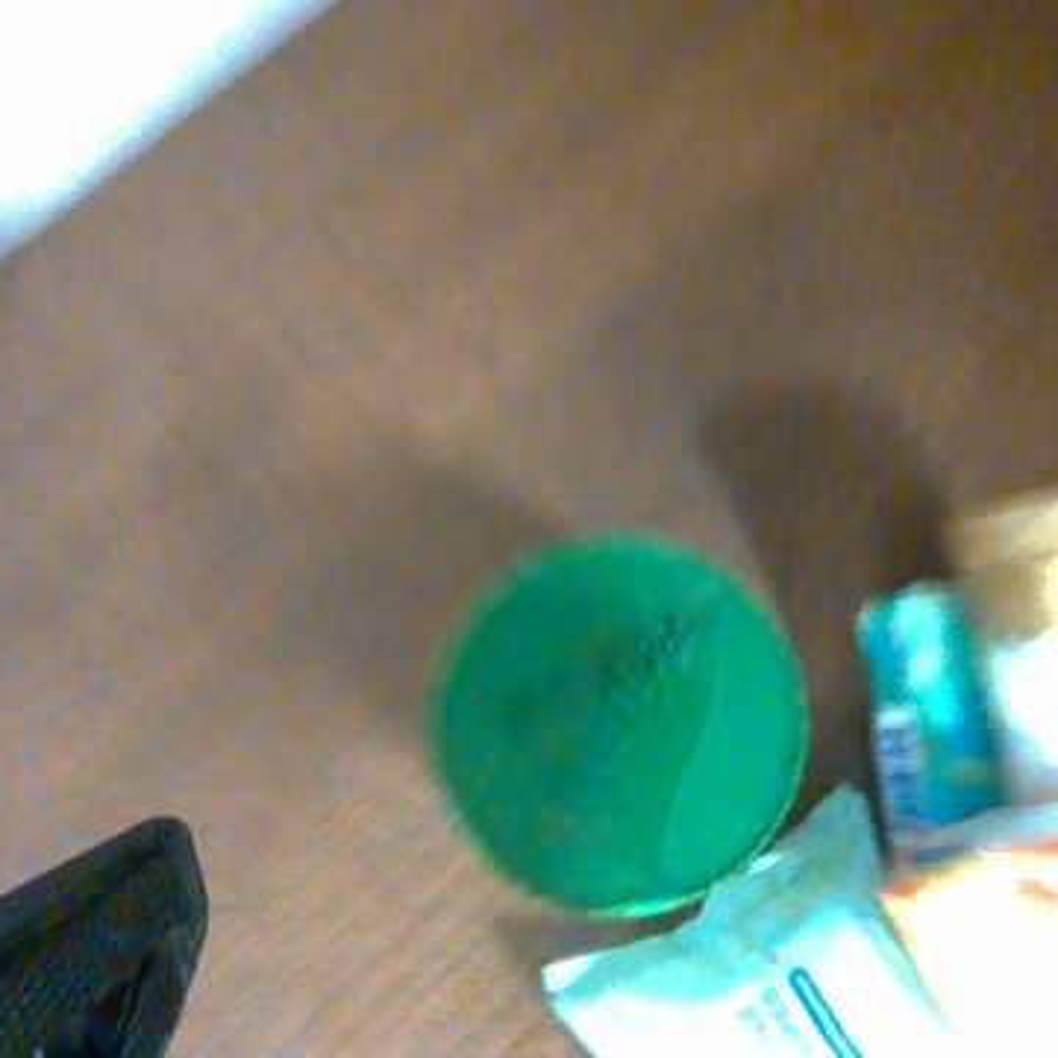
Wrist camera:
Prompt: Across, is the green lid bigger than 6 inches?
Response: no

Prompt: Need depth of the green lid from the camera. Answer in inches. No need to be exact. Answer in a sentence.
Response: Relative to the camera, the green lid sits at a depth of 7 inches.

